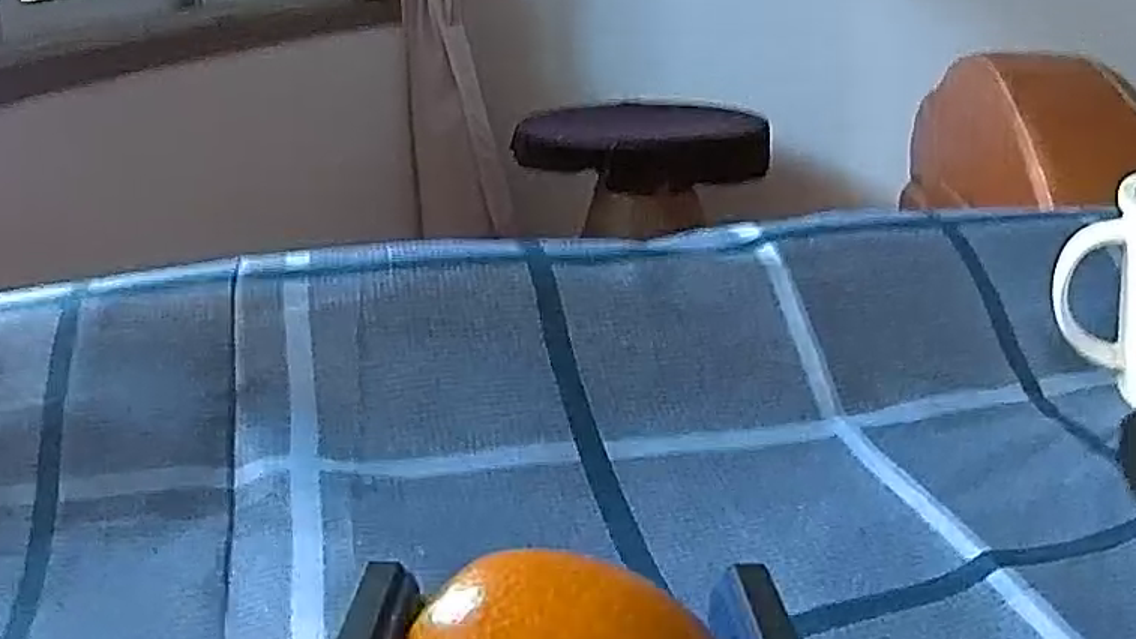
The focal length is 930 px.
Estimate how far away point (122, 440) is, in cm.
32.3
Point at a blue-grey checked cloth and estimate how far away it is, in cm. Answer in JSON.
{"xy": [126, 483], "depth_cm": 31.0}
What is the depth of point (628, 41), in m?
2.463
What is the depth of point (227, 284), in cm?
37.5
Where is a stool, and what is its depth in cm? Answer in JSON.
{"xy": [652, 152], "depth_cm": 200.2}
